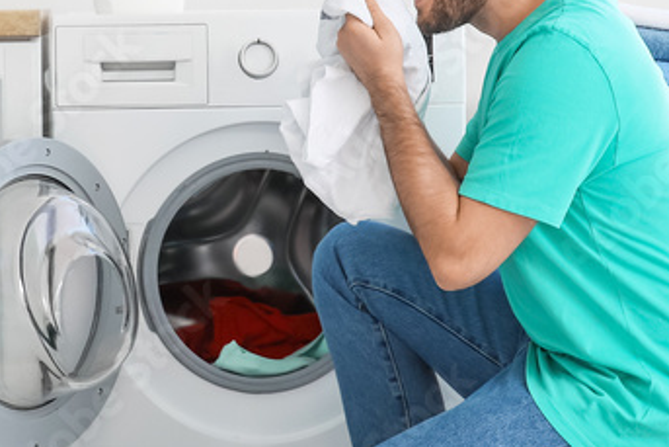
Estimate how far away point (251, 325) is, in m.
2.318
